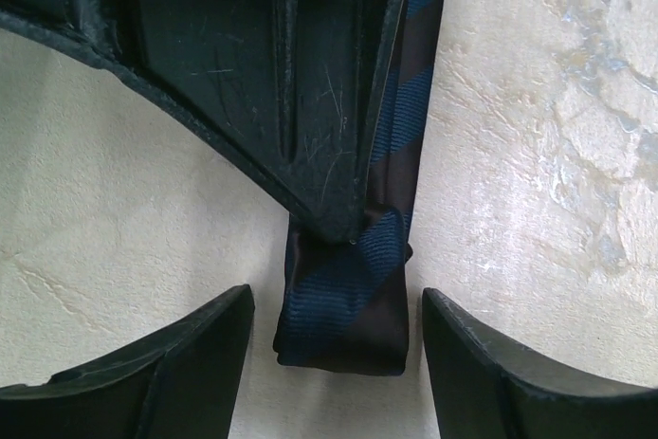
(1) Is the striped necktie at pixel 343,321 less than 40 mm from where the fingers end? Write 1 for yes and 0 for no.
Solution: 1
